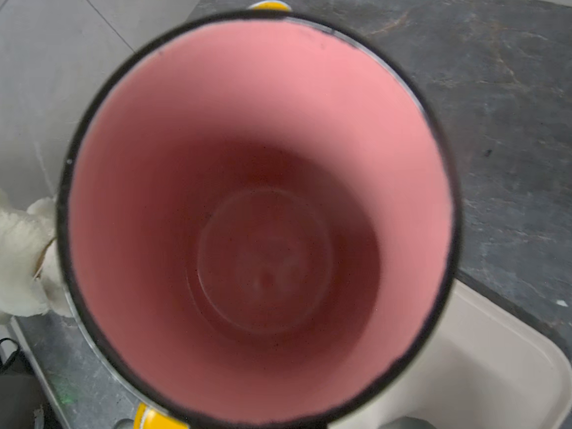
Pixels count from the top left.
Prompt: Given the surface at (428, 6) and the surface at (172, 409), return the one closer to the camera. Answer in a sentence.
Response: Measured from the camera, the closer of the surface at (428, 6) and the surface at (172, 409) is the surface at (172, 409).

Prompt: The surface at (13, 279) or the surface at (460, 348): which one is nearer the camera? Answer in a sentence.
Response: Measured from the camera, the closer of the surface at (13, 279) and the surface at (460, 348) is the surface at (460, 348).

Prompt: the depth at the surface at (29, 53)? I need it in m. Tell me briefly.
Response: The depth of the surface at (29, 53) is 0.483 m.

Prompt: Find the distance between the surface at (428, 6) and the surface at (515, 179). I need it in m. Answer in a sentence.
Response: The distance of the surface at (428, 6) from the surface at (515, 179) is about 0.230 m.

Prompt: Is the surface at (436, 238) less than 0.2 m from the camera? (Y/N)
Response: Y

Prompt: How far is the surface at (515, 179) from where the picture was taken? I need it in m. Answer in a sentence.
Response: The surface at (515, 179) appears at a camera distance of 0.340 m.

